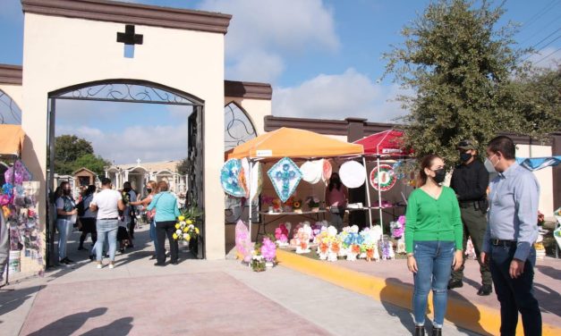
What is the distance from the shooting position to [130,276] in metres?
8.77

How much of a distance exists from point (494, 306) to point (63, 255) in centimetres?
849

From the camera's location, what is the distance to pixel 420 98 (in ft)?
35.1

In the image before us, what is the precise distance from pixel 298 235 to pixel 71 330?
19.3 feet

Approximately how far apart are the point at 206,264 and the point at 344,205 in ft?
12.4

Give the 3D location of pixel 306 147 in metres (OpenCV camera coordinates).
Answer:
(0.59, -0.48, 10.86)

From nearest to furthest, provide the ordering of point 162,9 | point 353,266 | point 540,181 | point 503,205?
1. point 503,205
2. point 353,266
3. point 162,9
4. point 540,181

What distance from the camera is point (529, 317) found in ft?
12.7

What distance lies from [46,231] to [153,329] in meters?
5.12

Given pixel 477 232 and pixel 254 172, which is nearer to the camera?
pixel 477 232

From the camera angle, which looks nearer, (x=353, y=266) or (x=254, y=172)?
(x=353, y=266)

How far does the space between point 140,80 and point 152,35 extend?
3.36 feet

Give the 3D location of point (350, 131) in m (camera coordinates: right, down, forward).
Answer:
(2.07, -1.07, 14.21)

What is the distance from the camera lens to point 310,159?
12.5 m

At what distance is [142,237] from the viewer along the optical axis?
16.2 meters

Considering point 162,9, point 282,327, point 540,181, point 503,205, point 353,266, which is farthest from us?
point 540,181

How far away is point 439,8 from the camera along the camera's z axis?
10.4 metres

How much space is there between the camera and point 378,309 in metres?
6.15

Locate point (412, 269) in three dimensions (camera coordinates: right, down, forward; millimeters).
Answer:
(1281, 989, 4676)

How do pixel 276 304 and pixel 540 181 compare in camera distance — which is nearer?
pixel 276 304

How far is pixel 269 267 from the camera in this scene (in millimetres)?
9391

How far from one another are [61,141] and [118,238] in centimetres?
5744

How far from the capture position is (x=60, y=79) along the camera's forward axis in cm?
965
